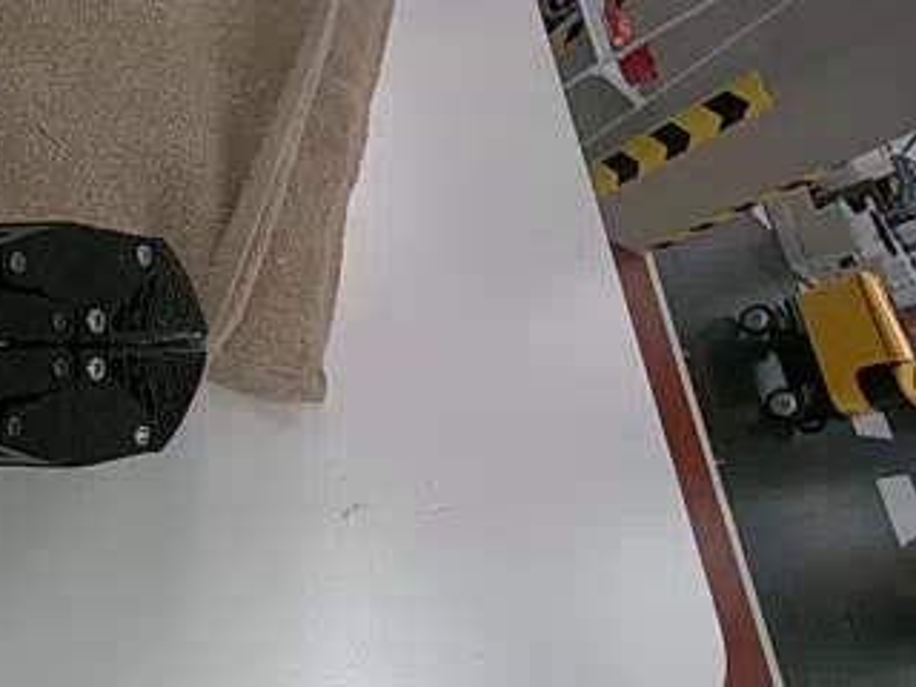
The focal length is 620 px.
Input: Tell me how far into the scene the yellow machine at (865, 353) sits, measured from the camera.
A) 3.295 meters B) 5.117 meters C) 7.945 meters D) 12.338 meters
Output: A)
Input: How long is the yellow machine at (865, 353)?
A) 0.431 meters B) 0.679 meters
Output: B)
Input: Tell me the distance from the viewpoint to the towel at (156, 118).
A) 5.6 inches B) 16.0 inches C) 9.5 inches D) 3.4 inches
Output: C)
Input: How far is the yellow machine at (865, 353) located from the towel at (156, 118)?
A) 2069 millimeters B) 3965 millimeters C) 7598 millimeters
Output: B)
